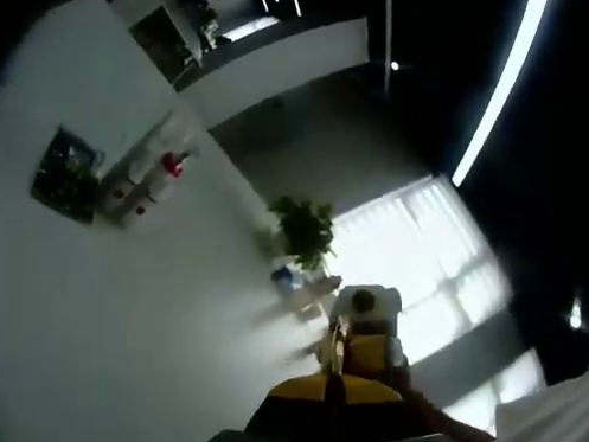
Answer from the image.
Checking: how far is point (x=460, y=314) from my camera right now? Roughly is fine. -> 200 cm
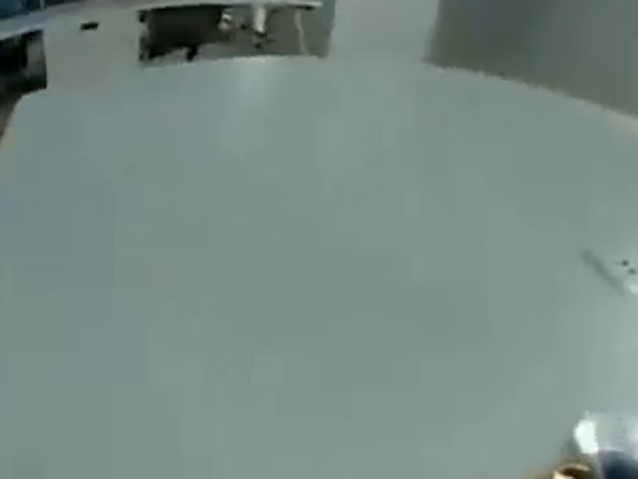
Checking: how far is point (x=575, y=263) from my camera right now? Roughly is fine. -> 31 cm
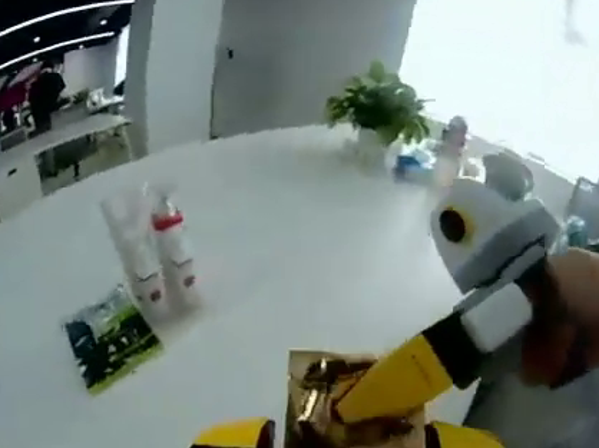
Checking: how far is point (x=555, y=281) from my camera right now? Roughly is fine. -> 12 cm
